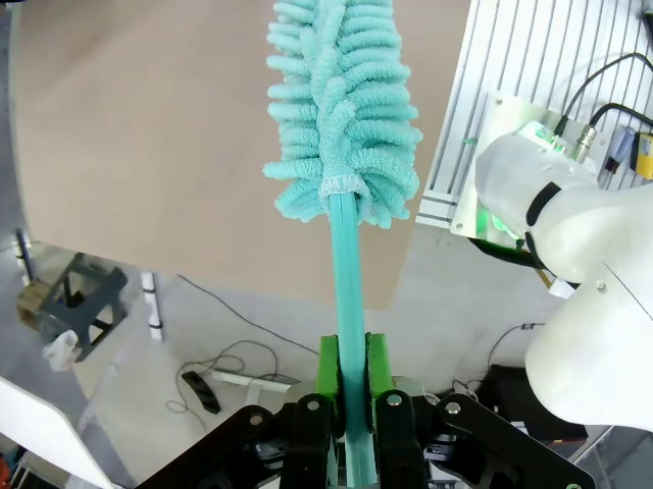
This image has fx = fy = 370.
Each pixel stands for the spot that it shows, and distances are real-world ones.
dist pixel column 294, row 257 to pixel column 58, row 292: 1.61m
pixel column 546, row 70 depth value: 0.45m
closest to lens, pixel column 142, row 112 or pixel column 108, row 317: Pixel column 142, row 112
